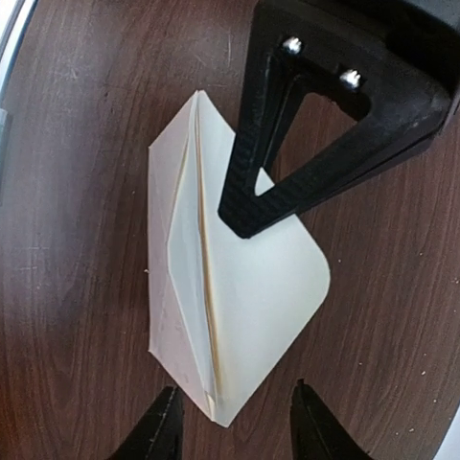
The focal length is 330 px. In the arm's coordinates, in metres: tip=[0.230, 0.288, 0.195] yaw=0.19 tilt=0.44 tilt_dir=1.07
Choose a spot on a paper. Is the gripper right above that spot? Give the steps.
Paper: pixel (234, 299)
Where the gripper would land: (217, 366)
Error right in the picture ≈ 0.008 m
Error up in the picture ≈ 0.026 m
Picture right, in the arm's axes = (cos(yaw), sin(yaw)) = (cos(0.19), sin(0.19)) = (0.982, 0.189)
Picture up, in the arm's axes = (-sin(yaw), cos(yaw)) = (-0.189, 0.982)
Move = error right × picture right + error up × picture up = 0.008 × (0.982, 0.189) + 0.026 × (-0.189, 0.982) = (0.003, 0.027) m
Target = tip + move = (0.230, 0.288) + (0.003, 0.027) = (0.233, 0.315) m
Distance to move = √(0.003² + 0.027²) = 0.027 m
Lined up (within 0.02 m)? 0.027 ≥ 0.02, so no
